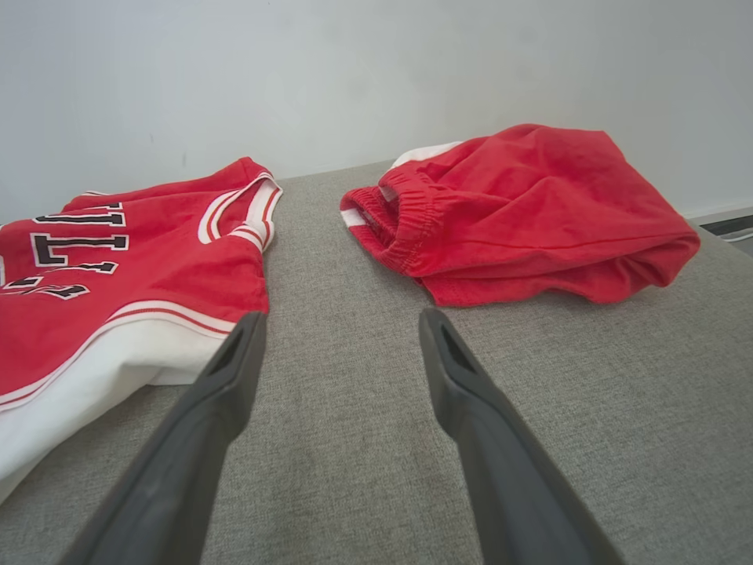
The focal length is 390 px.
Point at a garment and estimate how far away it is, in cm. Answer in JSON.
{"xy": [511, 214], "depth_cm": 19.6}
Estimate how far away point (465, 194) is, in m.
0.19
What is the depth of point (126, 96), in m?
0.48
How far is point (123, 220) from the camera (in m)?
0.29
